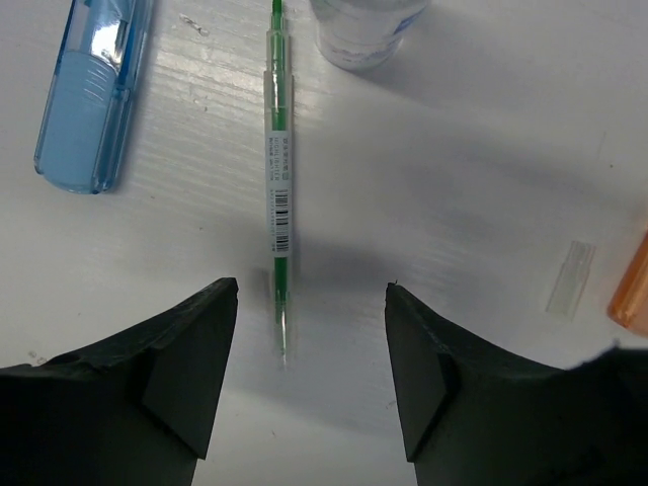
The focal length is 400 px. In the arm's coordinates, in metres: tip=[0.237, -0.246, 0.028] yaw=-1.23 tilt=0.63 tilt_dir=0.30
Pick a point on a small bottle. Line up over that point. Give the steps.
Small bottle: at (358, 30)
Going straight down, the gripper lands at: (308, 274)
Gap right in the image ≈ 0.013 m
Gap up in the image ≈ 0.080 m
Image right, in the arm's axes = (cos(yaw), sin(yaw)) = (cos(-1.23), sin(-1.23)) = (0.334, -0.942)
Image up, in the arm's axes = (-sin(yaw), cos(yaw)) = (0.942, 0.334)
Move = gap right · image right + gap up · image up = 0.013 · (0.334, -0.942) + 0.080 · (0.942, 0.334) = (0.080, 0.014) m
Goal = tip + move = (0.237, -0.246) + (0.080, 0.014) = (0.317, -0.232) m
Length of the move = √(0.080² + 0.014²) = 0.081 m
Lined up before the move (within 0.02 m)? 0.081 ≥ 0.02, so no
